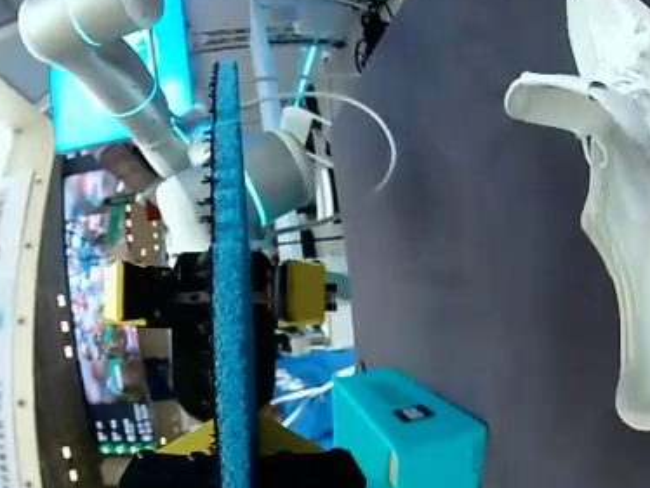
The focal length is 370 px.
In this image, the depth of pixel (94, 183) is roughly 5.25 metres.
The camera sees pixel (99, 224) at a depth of 5.33 metres.
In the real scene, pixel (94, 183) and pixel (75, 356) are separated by 3.10 metres, point to point.
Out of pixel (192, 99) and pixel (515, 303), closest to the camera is pixel (515, 303).
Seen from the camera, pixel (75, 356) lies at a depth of 5.10 metres.
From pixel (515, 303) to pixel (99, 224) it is 6.34 metres.
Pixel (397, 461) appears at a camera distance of 0.39 metres.
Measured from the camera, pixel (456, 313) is 0.52 metres away.
